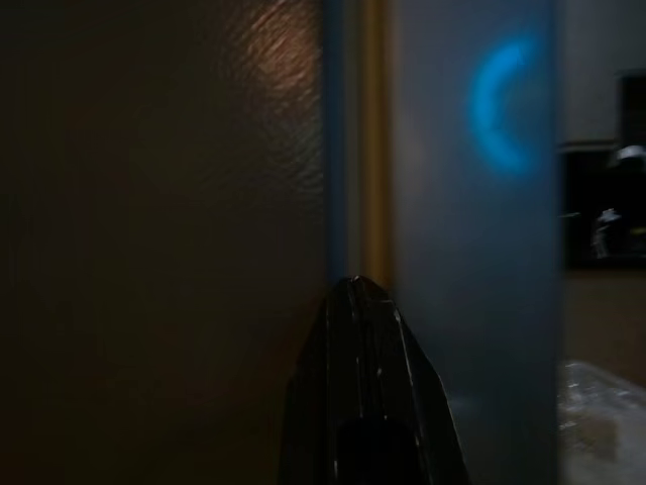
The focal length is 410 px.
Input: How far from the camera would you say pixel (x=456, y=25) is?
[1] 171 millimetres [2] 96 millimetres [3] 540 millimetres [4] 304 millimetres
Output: [2] 96 millimetres
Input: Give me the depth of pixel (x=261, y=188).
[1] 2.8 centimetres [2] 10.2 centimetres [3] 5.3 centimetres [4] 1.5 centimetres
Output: [2] 10.2 centimetres
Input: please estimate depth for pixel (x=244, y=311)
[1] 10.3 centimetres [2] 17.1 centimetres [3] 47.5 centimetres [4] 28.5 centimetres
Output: [1] 10.3 centimetres
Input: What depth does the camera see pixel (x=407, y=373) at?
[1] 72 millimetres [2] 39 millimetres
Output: [1] 72 millimetres
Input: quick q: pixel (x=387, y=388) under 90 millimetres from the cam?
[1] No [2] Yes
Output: [2] Yes
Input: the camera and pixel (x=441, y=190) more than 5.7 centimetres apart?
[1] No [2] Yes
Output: [2] Yes
